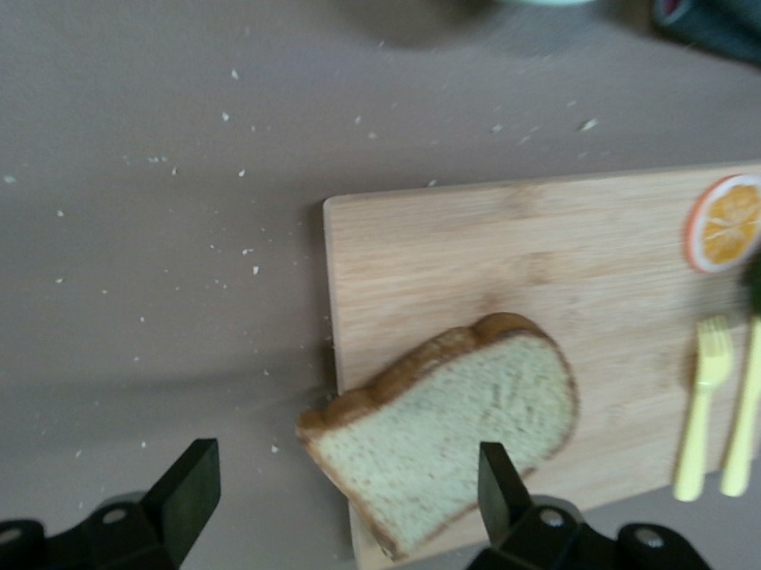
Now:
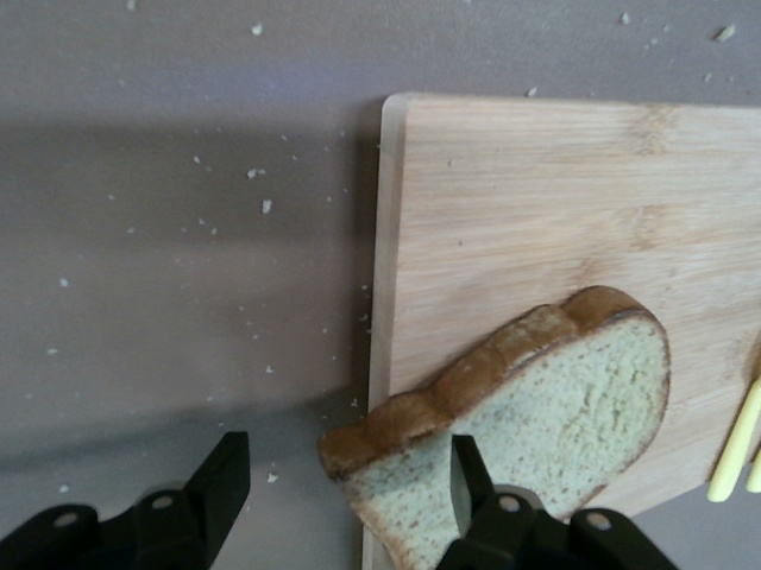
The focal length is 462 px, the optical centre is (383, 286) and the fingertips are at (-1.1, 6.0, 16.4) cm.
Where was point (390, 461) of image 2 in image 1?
[338, 431]
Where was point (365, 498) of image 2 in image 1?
[324, 457]
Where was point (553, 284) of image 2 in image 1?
[463, 312]
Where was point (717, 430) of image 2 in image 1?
[668, 433]
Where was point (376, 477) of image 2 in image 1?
[330, 443]
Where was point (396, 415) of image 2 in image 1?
[346, 402]
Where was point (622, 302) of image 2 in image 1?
[513, 324]
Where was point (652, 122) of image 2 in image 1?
[521, 197]
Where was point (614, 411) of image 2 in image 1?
[526, 407]
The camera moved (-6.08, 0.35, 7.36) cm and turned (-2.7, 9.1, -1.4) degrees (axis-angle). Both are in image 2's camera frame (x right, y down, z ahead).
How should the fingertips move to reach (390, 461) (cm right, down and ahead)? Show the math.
In image 1: (338, 431)
Lens distortion: small
Corrected for the turn = (338, 431) rotated by (2.7, -9.1, 1.4) degrees = (260, 409)
Disparity in x = 260 − 390 = -130 px
Pixels from centre = 260 − 383 = -123 px
Depth = (focal length × move right − pixels from centre × move ahead) / disparity = (462 × (-6.08) − (-123) × 7.36) / (-130) = (-2808.96 − (-905.28)) / (-130) = -1903.68 / (-130) = 14.6 cm
Right of the camera = (x − centre x) × depth / focal length = (390 − 383) × 14.6 / 462 = 0.2 cm
Down from the camera = (y − centre y) × depth / focal length = (461 − 286) × 14.6 / 462 = 5.5 cm
Offset = (right, down, depth) − fingertips = (0.2, 5.5, 14.6) − (-1.1, 6.0, 16.4) = (1.3, -0.5, -1.8) cm
Would closing now pinch that exact spot? yes
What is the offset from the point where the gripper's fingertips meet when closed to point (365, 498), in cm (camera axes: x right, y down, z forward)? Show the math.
In image 1: (324, 457)
Lens distortion: small
Corrected for the turn = (324, 457) rotated by (2.7, -9.1, 1.4) degrees = (245, 436)
Disparity in x = 245 − 365 = -120 px
Pixels from centre = 245 − 383 = -138 px
Depth = (focal length × move right − pixels from centre × move ahead) / disparity = (462 × (-6.08) − (-138) × 7.36) / (-120) = (-2808.96 − (-1015.68)) / (-120) = -1793.28 / (-120) = 14.9 cm
Right of the camera = (x − centre x) × depth / focal length = (365 − 383) × 14.9 / 462 = -0.6 cm
Down from the camera = (y − centre y) × depth / focal length = (498 − 286) × 14.9 / 462 = 6.8 cm
Offset = (right, down, depth) − fingertips = (-0.6, 6.8, 14.9) − (-1.1, 6.0, 16.4) = (0.5, 0.8, -1.5) cm
Would closing now pinch that exact spot? yes
